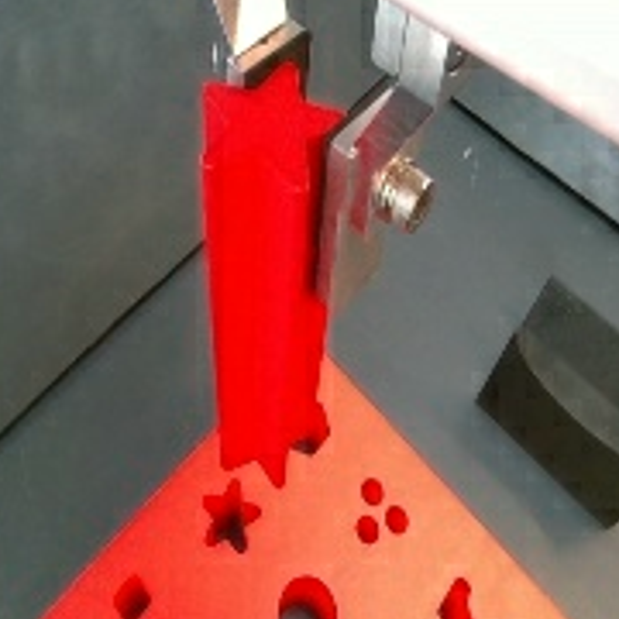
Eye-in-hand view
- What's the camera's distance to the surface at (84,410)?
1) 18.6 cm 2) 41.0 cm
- 2
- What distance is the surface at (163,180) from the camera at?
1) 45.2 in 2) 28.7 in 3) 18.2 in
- 3
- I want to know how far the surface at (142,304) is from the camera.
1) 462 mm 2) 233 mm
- 1
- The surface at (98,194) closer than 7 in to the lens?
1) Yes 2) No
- 2
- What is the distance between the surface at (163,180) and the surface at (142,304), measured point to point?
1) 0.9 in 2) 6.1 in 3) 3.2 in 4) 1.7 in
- 3
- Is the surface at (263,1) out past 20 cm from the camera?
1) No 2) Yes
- 1
